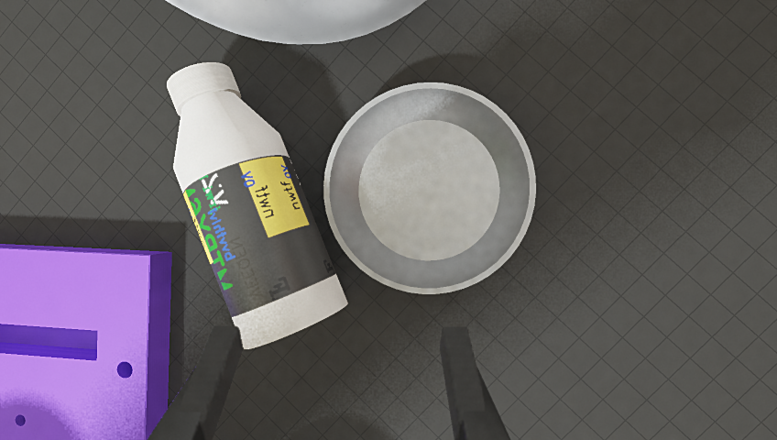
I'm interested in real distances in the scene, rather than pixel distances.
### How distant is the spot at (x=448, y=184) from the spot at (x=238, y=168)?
9.7 centimeters

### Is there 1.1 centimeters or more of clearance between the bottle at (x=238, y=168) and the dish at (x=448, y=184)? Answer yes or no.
No

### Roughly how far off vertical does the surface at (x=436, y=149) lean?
90 deg

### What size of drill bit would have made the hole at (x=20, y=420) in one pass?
0.6 centimeters

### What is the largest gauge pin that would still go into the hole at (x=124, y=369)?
0.9 centimeters

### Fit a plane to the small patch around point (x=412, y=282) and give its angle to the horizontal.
59 deg

